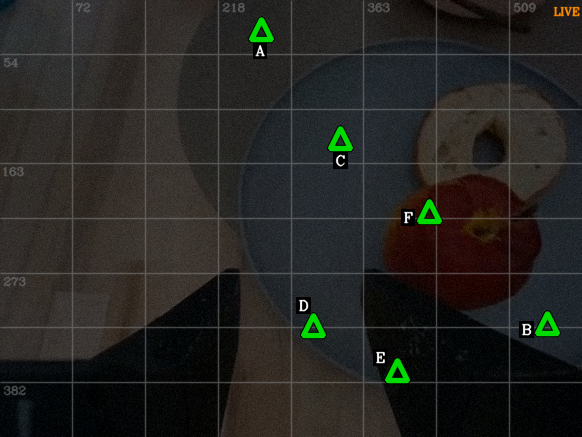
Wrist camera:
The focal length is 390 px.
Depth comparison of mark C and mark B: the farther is mark C.
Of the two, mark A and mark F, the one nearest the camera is mark F.
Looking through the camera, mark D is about 253 mm away.
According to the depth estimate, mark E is 85 mm from the camera.
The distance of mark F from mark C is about 124 mm.
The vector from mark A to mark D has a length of 266 mm.
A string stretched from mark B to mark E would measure 219 mm.
